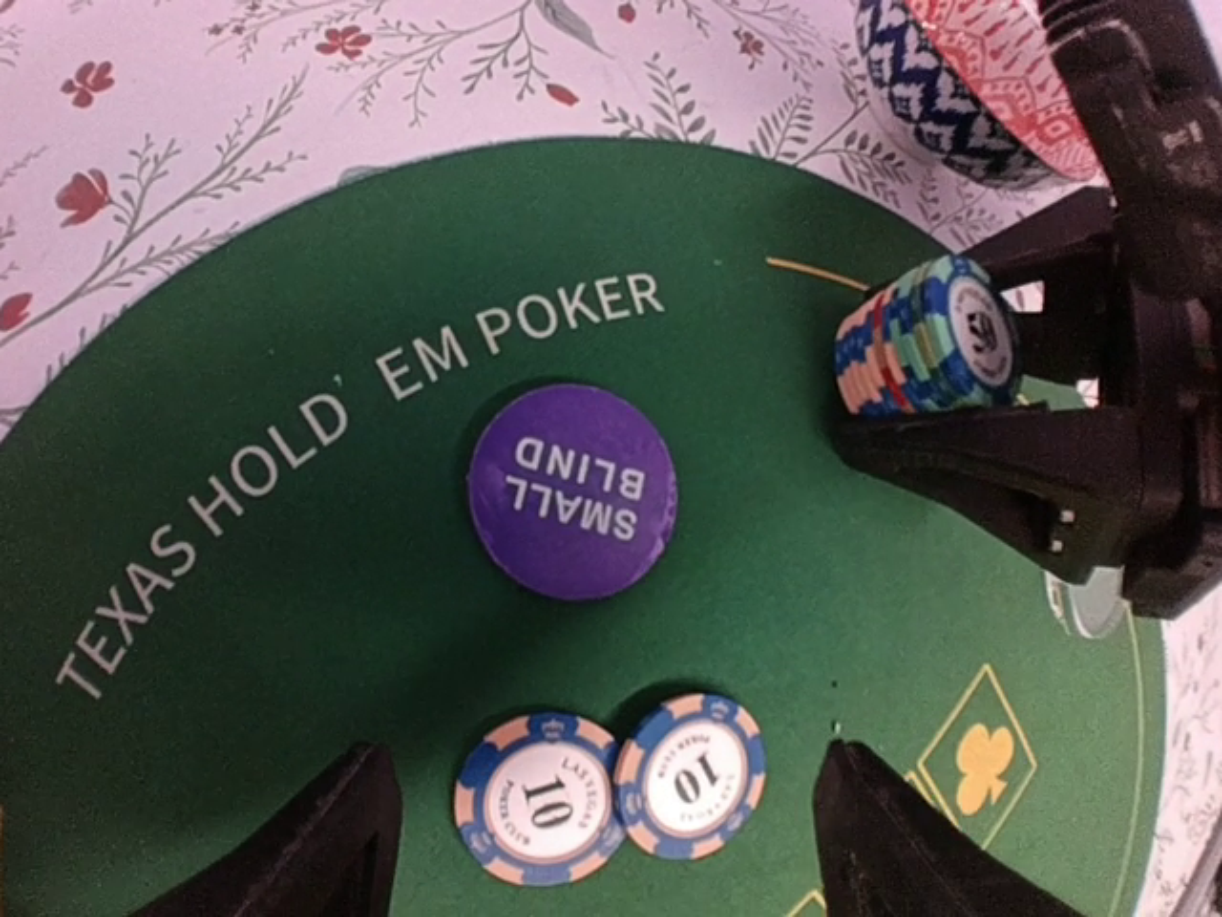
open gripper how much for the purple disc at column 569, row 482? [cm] approx. 4.6 cm
